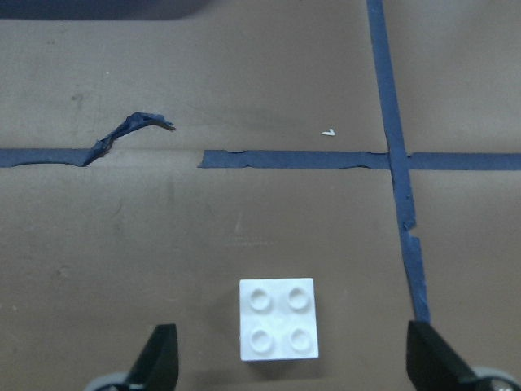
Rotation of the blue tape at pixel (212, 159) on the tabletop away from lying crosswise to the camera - 1°
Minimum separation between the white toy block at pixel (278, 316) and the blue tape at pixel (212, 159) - 6.0 centimetres
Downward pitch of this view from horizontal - 72°
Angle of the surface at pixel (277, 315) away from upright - 89°
